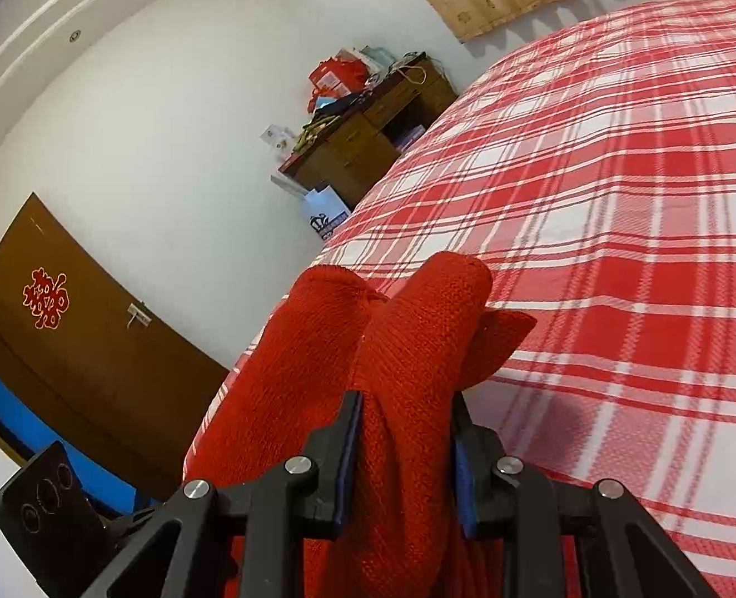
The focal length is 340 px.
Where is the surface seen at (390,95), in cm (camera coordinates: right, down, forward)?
(10.9, -122.1, 178.5)

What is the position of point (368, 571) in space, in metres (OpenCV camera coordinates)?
(-0.002, 0.069, 0.067)

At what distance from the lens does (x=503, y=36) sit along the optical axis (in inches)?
58.56

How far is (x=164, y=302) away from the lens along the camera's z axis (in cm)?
174.0

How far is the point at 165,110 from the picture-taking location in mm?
1634

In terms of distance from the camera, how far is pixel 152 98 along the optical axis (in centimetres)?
157.1

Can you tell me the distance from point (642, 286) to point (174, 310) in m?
2.08

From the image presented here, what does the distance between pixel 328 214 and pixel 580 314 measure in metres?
1.99

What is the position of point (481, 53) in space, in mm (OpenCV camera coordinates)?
(676, -1589, 1683)

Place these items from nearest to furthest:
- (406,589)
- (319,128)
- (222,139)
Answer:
(406,589), (319,128), (222,139)

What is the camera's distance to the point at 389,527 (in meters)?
0.07

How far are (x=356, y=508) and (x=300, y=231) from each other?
2174mm

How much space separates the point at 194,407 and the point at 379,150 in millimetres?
1755

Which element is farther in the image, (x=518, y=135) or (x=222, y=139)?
(x=222, y=139)

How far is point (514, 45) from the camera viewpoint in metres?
1.50

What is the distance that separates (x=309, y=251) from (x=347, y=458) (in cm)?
216.8

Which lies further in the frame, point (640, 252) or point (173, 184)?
point (173, 184)

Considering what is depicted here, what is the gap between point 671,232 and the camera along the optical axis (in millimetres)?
148

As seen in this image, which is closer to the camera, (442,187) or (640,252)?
(640,252)

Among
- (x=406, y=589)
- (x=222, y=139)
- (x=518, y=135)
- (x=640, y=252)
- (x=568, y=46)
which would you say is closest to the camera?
(x=406, y=589)

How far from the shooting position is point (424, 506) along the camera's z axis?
7.7 centimetres

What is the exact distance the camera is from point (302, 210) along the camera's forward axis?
2.15 m

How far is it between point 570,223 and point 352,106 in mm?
1745
